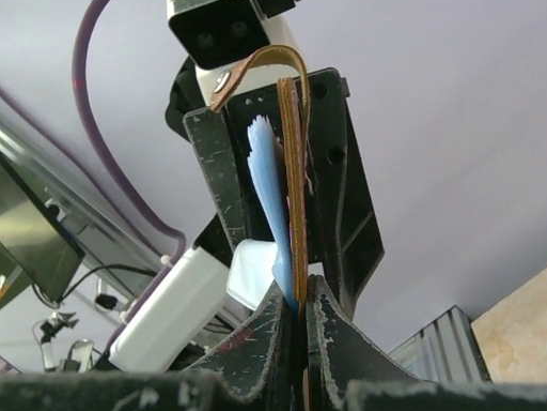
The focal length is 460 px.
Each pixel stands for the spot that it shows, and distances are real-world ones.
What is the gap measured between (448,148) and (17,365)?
3703 mm

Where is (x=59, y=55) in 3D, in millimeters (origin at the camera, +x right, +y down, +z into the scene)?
(-307, -216, 701)

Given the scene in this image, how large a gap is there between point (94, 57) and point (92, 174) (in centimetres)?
18.3

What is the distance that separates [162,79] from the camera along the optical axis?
68.0cm

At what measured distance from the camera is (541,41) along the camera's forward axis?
0.57 metres

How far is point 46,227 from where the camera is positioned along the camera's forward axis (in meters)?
0.64

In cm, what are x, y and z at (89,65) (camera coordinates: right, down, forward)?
(-26.3, -20.0, 69.5)

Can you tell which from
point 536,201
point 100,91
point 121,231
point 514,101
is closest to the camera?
point 514,101

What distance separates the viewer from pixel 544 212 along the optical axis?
65.4 centimetres

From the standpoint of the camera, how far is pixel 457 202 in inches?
26.56

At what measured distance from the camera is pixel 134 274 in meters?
0.79

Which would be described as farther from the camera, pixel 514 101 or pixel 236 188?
pixel 514 101

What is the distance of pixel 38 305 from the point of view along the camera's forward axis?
3.60 m

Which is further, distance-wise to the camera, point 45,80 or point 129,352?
point 45,80

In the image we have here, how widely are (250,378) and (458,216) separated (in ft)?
2.21

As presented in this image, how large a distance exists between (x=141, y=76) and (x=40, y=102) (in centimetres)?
17.5

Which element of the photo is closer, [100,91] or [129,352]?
[129,352]

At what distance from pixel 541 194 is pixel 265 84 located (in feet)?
1.84

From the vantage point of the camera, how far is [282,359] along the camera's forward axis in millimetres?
82

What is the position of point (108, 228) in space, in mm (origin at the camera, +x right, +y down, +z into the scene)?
(-263, 38, 768)

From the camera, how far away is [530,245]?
2.220ft

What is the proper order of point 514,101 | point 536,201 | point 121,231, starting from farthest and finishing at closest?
1. point 121,231
2. point 536,201
3. point 514,101

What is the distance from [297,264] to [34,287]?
0.88 m
